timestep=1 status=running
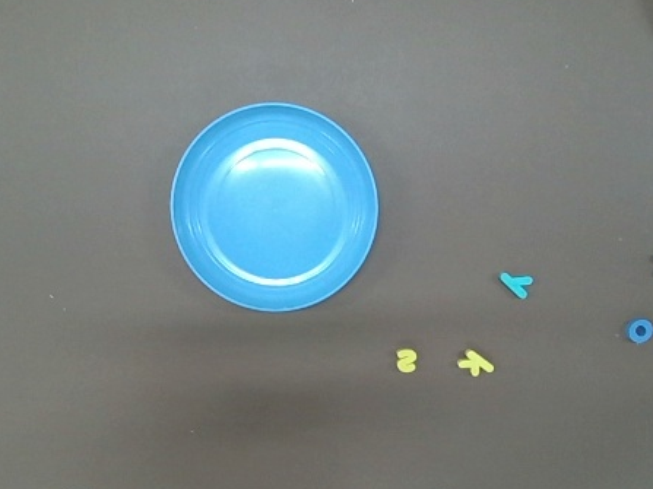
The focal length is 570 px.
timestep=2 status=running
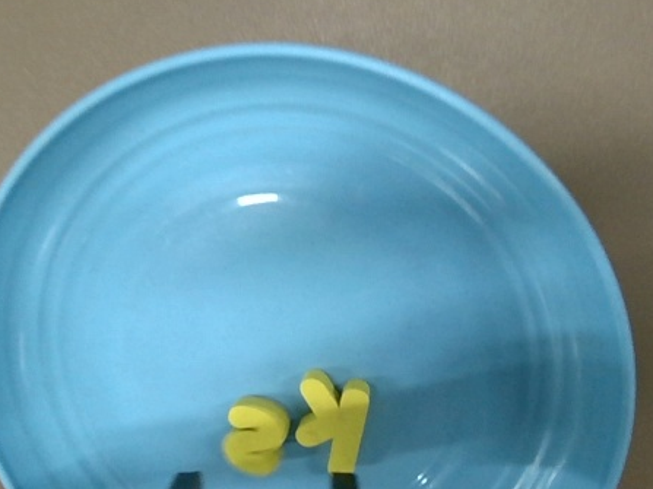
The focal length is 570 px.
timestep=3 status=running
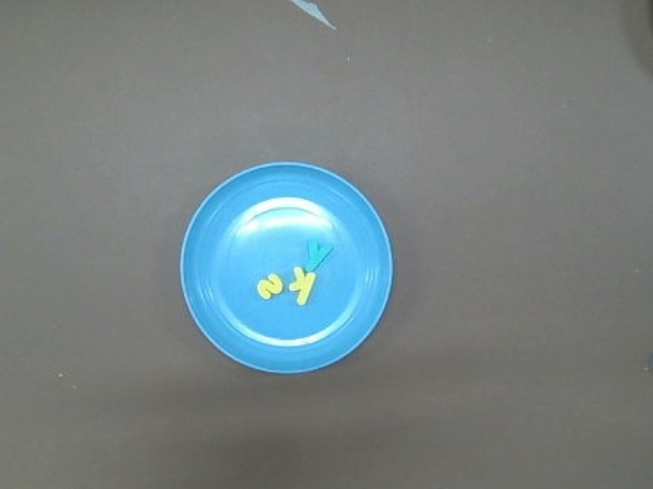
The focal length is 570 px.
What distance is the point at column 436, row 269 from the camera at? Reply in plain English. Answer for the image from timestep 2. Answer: 0.166 m, roughly.
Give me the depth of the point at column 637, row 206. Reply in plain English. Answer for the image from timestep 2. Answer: Approximately 0.165 m.
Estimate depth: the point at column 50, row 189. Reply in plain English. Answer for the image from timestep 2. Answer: I'd estimate 0.163 m.
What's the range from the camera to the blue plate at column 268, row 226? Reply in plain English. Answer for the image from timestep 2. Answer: Looks like 0.170 m.
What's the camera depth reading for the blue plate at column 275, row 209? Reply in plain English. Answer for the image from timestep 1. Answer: 0.559 m or so.
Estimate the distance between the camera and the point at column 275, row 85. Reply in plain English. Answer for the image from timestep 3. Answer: About 0.553 m.
